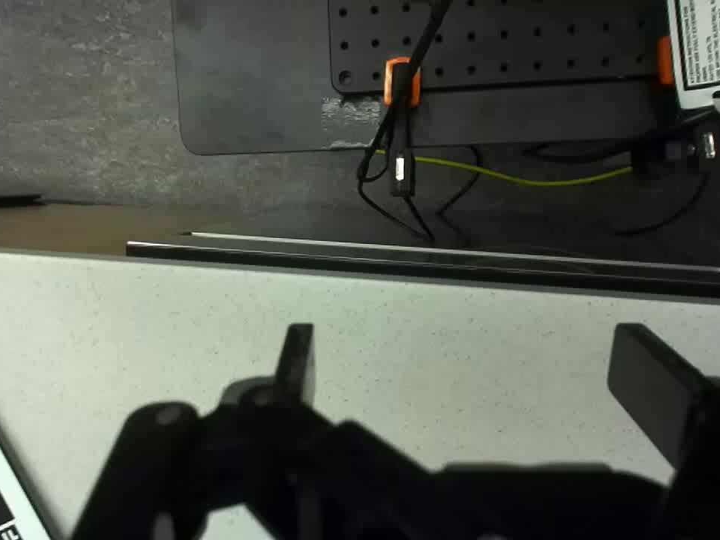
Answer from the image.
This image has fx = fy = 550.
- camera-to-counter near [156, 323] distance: 46.4 cm
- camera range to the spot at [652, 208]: 130.7 cm
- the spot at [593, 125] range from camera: 47.2 cm
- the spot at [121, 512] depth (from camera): 8.4 cm
